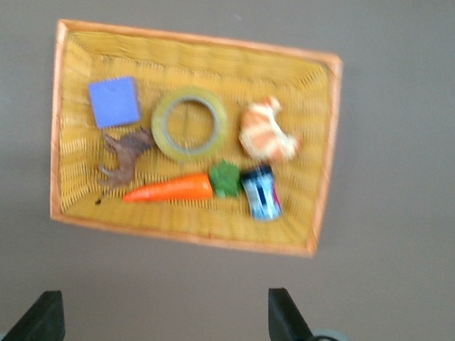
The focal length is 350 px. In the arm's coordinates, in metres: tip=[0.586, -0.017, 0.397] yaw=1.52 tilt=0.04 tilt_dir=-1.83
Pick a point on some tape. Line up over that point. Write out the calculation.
Tape: pixel (182, 154)
Spot straight below the gripper: (189, 180)
Offset right in the picture ~ -0.010 m
Offset up in the picture ~ 0.039 m
Picture right, in the arm's axes = (cos(yaw), sin(yaw)) = (cos(1.52), sin(1.52)) = (0.051, 0.999)
Picture up, in the arm's axes = (-sin(yaw), cos(yaw)) = (-0.999, 0.051)
Move = offset right * picture right + offset up * picture up = -0.010 * (0.051, 0.999) + 0.039 * (-0.999, 0.051) = (-0.039, -0.008) m
Goal = tip + move = (0.586, -0.017) + (-0.039, -0.008) = (0.547, -0.025) m
Length of the move = sqrt((-0.039)**2 + (-0.008)**2) = 0.040 m
Lined up to begin with (within 0.02 m)? 0.040 >= 0.02, so no
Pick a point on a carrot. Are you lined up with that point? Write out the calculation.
Carrot: pixel (194, 186)
Spot straight below the gripper: (189, 180)
Offset right in the picture ~ 0.007 m
Offset up in the picture ~ -0.009 m
Picture right, in the arm's axes = (cos(yaw), sin(yaw)) = (cos(1.52), sin(1.52)) = (0.051, 0.999)
Picture up, in the arm's axes = (-sin(yaw), cos(yaw)) = (-0.999, 0.051)
Move = offset right * picture right + offset up * picture up = 0.007 * (0.051, 0.999) + (-0.009) * (-0.999, 0.051) = (0.009, 0.007) m
Goal = tip + move = (0.586, -0.017) + (0.009, 0.007) = (0.595, -0.010) m
Length of the move = sqrt(0.009**2 + 0.007**2) = 0.011 m
Lined up (within 0.02 m)? 0.011 < 0.02, so yes
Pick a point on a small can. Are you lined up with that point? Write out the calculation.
Small can: pixel (263, 199)
Spot straight below the gripper: (189, 180)
Offset right in the picture ~ 0.109 m
Offset up in the picture ~ -0.028 m
Picture right, in the arm's axes = (cos(yaw), sin(yaw)) = (cos(1.52), sin(1.52)) = (0.051, 0.999)
Picture up, in the arm's axes = (-sin(yaw), cos(yaw)) = (-0.999, 0.051)
Move = offset right * picture right + offset up * picture up = 0.109 * (0.051, 0.999) + (-0.028) * (-0.999, 0.051) = (0.034, 0.107) m
Goal = tip + move = (0.586, -0.017) + (0.034, 0.107) = (0.620, 0.090) m
Length of the move = sqrt(0.034**2 + 0.107**2) = 0.112 m
Lined up (within 0.02 m)? 0.112 >= 0.02, so no
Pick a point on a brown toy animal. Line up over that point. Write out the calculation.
Brown toy animal: pixel (136, 142)
Spot straight below the gripper: (189, 180)
Offset right in the picture ~ -0.079 m
Offset up in the picture ~ 0.058 m
Picture right, in the arm's axes = (cos(yaw), sin(yaw)) = (cos(1.52), sin(1.52)) = (0.051, 0.999)
Picture up, in the arm's axes = (-sin(yaw), cos(yaw)) = (-0.999, 0.051)
Move = offset right * picture right + offset up * picture up = -0.079 * (0.051, 0.999) + 0.058 * (-0.999, 0.051) = (-0.062, -0.076) m
Goal = tip + move = (0.586, -0.017) + (-0.062, -0.076) = (0.524, -0.093) m
Length of the move = sqrt((-0.062)**2 + (-0.076)**2) = 0.098 m
Lined up to begin with (within 0.02 m)? 0.098 >= 0.02, so no
